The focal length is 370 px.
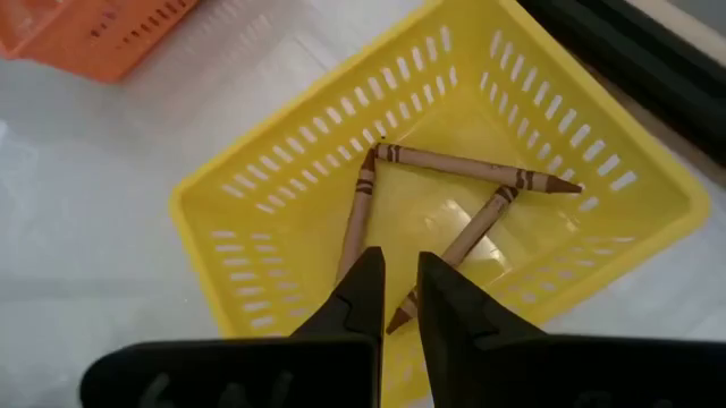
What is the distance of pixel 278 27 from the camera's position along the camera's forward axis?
241 mm

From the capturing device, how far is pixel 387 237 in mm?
187

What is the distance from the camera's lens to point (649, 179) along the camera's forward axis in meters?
0.117

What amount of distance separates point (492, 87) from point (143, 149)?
0.229 meters

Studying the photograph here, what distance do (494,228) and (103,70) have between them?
0.900ft

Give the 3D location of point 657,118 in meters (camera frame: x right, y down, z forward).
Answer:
(0.134, -0.040, 0.165)

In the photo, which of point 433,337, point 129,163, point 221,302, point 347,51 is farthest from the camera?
point 129,163

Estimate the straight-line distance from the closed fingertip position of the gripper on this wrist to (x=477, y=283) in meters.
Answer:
0.075

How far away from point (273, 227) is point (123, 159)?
0.143 meters

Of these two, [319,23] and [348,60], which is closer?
[348,60]

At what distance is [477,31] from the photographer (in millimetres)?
155

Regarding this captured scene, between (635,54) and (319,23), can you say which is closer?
(635,54)

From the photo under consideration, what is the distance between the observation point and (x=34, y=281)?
0.824 feet

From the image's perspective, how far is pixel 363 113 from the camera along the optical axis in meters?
0.174

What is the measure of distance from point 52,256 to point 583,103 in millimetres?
329

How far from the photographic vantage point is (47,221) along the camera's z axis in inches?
10.24

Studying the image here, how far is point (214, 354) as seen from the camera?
3.4 centimetres

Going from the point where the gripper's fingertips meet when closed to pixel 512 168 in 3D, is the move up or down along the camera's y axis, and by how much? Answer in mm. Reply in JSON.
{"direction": "up", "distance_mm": 35}

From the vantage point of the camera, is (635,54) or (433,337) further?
(635,54)

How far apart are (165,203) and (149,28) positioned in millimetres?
119

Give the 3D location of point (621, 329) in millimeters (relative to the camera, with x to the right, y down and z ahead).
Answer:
(108, 53, 153)

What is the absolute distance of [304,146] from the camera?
17.2 centimetres

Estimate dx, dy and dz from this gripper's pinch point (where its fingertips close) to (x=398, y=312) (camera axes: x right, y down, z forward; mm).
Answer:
(4, 31, 60)

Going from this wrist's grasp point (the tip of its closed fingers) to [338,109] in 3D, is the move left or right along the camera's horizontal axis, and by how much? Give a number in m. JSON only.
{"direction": "left", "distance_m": 0.023}

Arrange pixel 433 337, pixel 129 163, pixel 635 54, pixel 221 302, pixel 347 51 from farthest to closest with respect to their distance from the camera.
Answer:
pixel 129 163, pixel 347 51, pixel 635 54, pixel 221 302, pixel 433 337

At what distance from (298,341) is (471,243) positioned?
14.5cm

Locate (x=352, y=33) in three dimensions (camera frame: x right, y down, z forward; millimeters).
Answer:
(-9, -107, 224)
